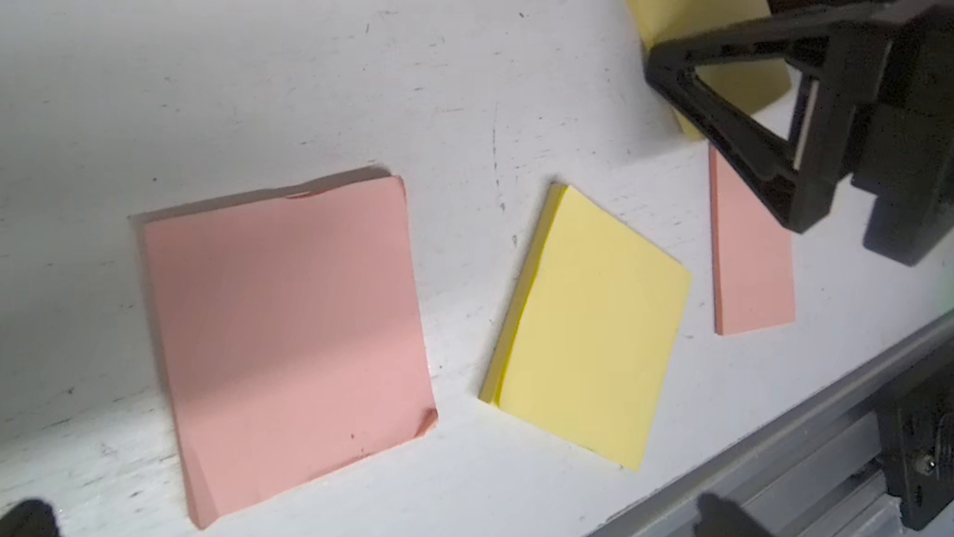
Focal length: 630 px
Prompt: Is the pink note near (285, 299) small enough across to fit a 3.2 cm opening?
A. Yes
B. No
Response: B

